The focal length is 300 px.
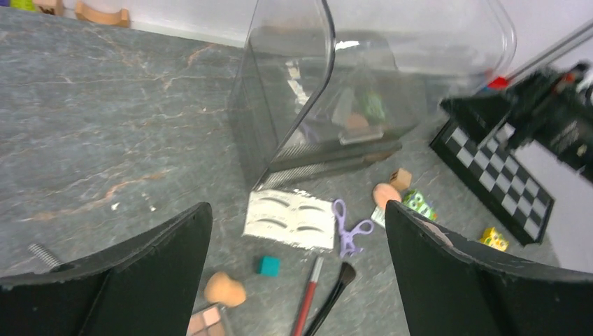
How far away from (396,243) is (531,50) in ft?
2.890

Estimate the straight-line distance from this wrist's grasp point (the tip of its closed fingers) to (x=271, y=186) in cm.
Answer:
34.2

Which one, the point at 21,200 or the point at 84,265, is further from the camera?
the point at 21,200

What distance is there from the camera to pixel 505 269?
0.067 metres

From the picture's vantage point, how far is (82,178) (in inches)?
16.16

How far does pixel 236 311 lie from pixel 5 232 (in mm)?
296

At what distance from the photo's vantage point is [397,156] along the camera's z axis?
2.096 feet

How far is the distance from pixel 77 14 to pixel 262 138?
0.397 metres

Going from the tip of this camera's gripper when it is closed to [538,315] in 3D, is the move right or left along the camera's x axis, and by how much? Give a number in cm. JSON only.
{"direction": "right", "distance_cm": 4.5}

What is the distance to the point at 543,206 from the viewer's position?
2.298 feet

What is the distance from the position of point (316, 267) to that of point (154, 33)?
0.495m

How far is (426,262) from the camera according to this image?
0.324ft

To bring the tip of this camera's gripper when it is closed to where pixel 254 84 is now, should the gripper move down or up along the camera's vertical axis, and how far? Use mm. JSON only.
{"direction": "up", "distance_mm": 130}

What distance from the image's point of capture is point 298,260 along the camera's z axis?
0.477 m

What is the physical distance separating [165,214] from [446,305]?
41.9cm

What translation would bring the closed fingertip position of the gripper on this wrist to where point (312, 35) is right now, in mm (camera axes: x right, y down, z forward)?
(12, -133, 109)

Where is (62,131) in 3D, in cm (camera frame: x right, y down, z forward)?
(-33.8, -5.2, 42.3)

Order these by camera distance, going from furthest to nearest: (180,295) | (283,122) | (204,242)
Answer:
(283,122), (204,242), (180,295)

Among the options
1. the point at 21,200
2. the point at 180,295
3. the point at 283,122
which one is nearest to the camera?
the point at 180,295

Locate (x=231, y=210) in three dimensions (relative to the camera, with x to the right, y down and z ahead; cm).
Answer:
(-10.9, 6.4, 46.8)

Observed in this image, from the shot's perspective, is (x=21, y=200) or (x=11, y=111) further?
(x=11, y=111)

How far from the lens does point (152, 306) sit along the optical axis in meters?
0.088

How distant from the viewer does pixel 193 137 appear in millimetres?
490

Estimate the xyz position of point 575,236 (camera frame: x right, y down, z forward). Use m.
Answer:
(0.640, 0.158, 0.698)

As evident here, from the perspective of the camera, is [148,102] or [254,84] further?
[148,102]

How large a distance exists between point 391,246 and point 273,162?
271 mm

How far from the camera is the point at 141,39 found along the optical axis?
1.719ft
